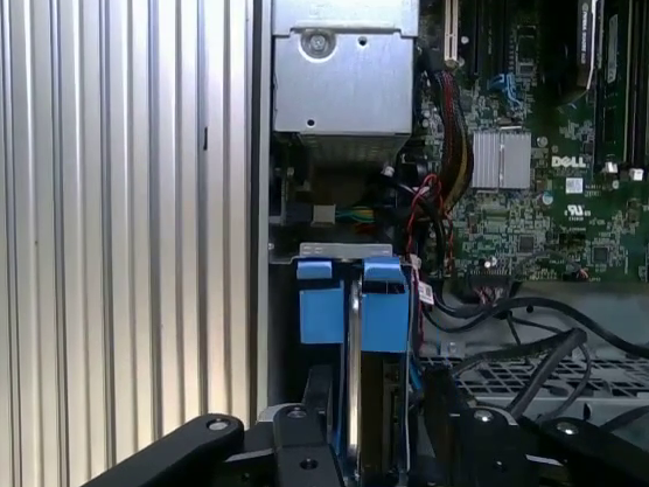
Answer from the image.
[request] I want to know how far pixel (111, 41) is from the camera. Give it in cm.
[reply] 37.5 cm
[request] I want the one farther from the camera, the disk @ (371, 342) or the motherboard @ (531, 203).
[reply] the motherboard
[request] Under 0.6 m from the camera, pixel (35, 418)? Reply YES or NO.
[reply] YES
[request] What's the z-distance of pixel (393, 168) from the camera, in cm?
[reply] 34.2 cm
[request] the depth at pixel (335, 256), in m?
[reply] 0.222 m
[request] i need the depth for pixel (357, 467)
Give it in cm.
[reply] 21.4 cm
